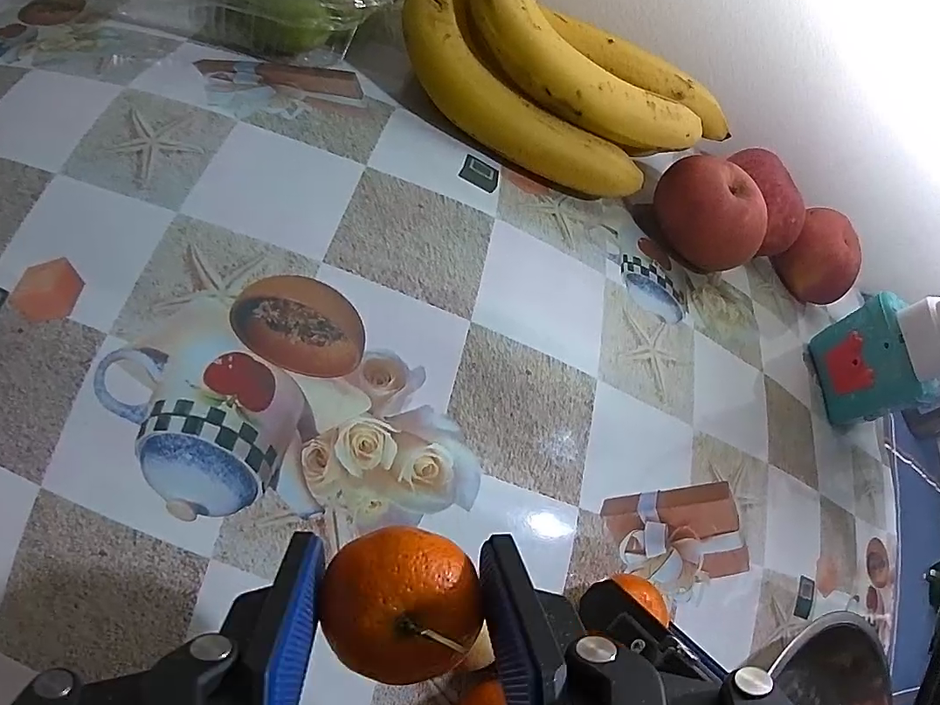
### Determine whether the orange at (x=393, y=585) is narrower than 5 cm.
Yes

